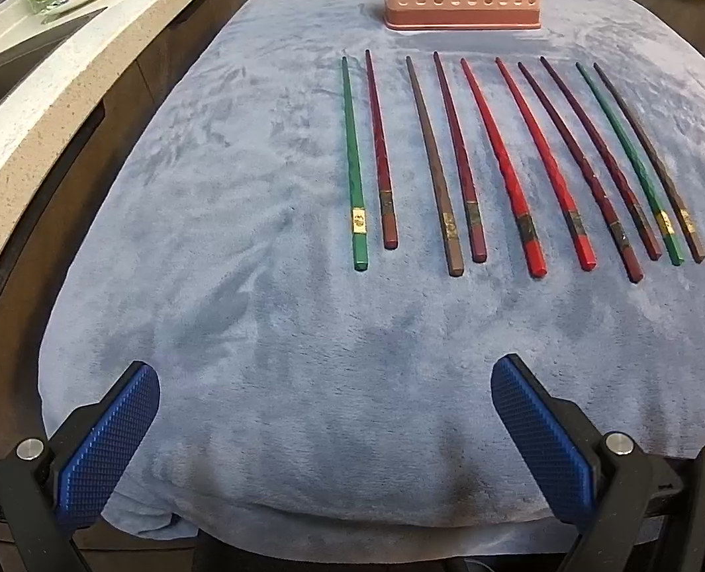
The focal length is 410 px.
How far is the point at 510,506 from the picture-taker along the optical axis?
148 millimetres

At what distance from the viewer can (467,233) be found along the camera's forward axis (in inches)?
8.77

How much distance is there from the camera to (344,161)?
263 millimetres

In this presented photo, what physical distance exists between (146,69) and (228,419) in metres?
0.439

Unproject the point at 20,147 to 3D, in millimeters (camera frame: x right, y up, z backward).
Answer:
(-246, 96, -214)

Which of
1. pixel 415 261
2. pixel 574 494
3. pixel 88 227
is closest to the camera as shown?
pixel 574 494

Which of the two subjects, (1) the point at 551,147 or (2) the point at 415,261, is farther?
(1) the point at 551,147

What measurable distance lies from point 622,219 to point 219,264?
0.251m

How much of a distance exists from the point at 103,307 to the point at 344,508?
17.8 cm

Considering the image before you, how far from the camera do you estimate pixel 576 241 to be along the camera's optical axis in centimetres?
20.7

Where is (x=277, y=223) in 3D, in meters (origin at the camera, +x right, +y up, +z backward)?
(-0.044, 0.037, -0.237)

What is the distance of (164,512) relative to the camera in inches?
7.84

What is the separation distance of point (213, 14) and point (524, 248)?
0.654 meters

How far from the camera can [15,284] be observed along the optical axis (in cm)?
23.1

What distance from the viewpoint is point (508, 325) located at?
0.190 metres

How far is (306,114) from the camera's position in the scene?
298 millimetres

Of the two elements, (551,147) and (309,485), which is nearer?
(309,485)

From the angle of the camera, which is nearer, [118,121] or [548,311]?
[548,311]

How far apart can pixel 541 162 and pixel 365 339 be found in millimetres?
172

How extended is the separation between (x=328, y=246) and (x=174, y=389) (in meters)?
0.114

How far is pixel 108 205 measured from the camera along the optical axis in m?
0.265

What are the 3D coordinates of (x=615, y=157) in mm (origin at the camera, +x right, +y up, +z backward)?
(197, 88, -245)

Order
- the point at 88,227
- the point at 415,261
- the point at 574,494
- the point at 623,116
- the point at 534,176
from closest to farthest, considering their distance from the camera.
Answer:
the point at 574,494 → the point at 415,261 → the point at 534,176 → the point at 623,116 → the point at 88,227
